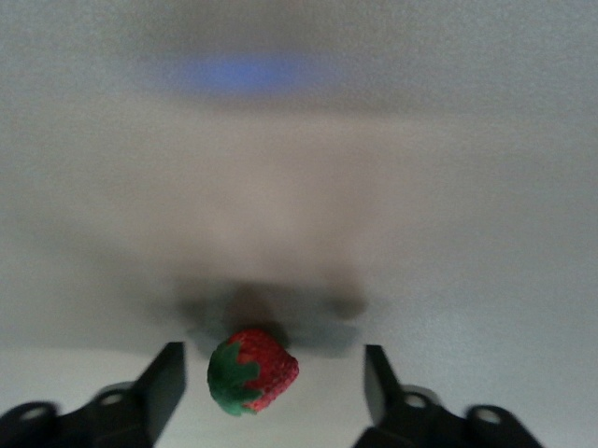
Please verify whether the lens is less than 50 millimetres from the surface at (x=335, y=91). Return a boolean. False
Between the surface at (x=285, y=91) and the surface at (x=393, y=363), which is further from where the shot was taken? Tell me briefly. Probably the surface at (x=393, y=363).
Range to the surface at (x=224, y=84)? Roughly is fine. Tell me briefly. The depth is 98 millimetres.
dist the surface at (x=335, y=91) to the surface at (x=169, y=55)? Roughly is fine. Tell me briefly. My estimate is 45 millimetres.
